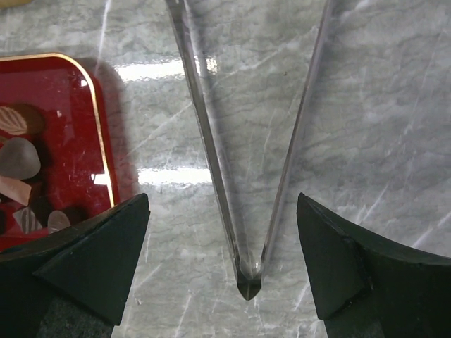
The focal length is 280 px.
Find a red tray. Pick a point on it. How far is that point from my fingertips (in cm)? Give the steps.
Where the fingertips would meet: pixel (220, 201), depth ≈ 14.9 cm
Red tray: pixel (51, 81), depth ≈ 21.9 cm
Forward = object depth - fingertip depth = 21.9 - 14.9 = 7.0 cm
Right of the fingertips ≈ -13.8 cm
Down from the fingertips ≈ -8.7 cm
Total distance = √(forward² + right² + down²) = √(7.0² + (-13.8)² + (-8.7)²) = 17.8 cm
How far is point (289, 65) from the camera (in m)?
0.19
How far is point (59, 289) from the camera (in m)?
0.07
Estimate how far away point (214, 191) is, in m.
0.22
